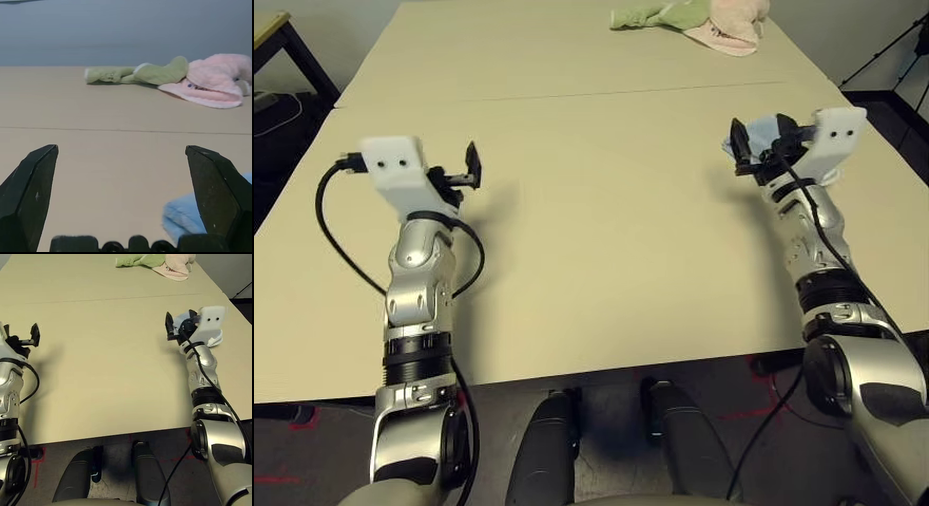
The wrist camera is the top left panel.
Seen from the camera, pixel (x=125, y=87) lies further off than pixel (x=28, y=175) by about 599 mm.
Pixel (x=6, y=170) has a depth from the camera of 295 mm.
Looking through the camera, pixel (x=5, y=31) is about 1023 mm away.
